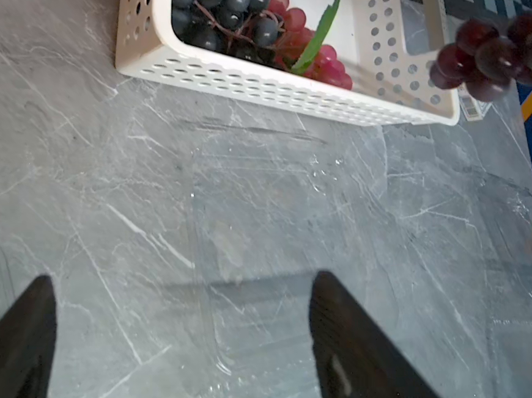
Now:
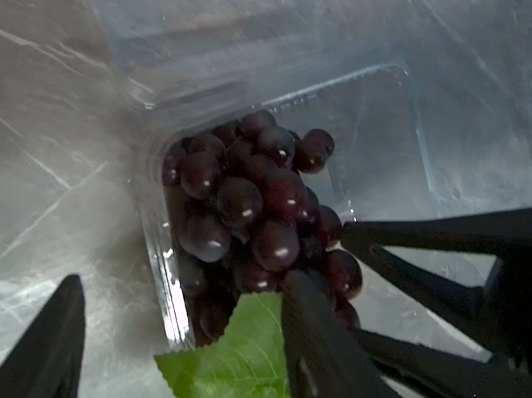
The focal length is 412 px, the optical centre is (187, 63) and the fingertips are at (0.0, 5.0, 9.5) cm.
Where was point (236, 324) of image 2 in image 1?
out of view
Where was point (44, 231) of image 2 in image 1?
out of view
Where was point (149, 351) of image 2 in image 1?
out of view
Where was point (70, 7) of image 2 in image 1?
[172, 207]
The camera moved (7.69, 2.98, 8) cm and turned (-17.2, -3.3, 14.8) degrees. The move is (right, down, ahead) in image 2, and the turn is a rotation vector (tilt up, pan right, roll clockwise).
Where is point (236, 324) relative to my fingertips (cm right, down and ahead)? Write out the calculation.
Match in image 1: out of view, so can't triangulate
Estimated depth ~ 15.9 cm
Right of the camera ~ 1.9 cm
Down from the camera ~ 9.5 cm
Offset = (right, down, depth) - fingertips = (1.9, 9.5, 15.9) - (0.0, 5.0, 9.5) = (1.9, 4.5, 6.4) cm
Is that point where the fingertips would close? no
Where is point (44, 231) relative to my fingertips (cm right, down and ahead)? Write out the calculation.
Match in image 1: out of view, so can't triangulate
Estimated depth ~ 19.0 cm
Right of the camera ~ -6.6 cm
Down from the camera ~ 7.3 cm
Offset = (right, down, depth) - fingertips = (-6.6, 7.3, 19.0) - (0.0, 5.0, 9.5) = (-6.6, 2.3, 9.5) cm
Is that point where the fingertips would close? no
